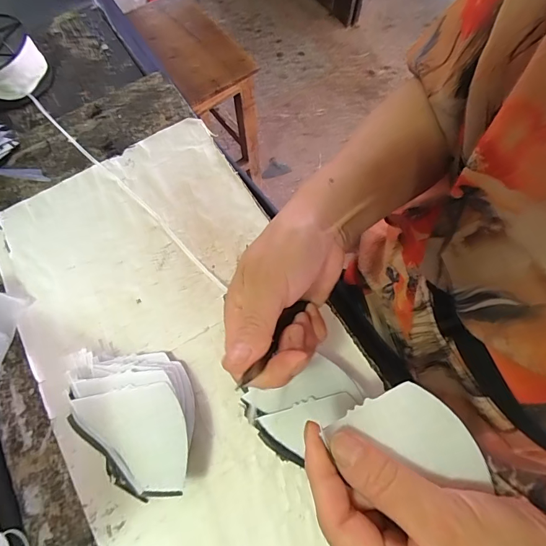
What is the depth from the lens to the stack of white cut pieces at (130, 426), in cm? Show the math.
Opposite edges: (144, 353), (143, 501)
Physical span across the view ~ 11.4 cm
Apparent span = sqrt((144 - 143)**2 + (501 - 353)**2) = 148 px
Focal length ~ 380 px
Depth = focal length * physical span / apparent span = 380 * 11.4 / 148 = 29.3 cm
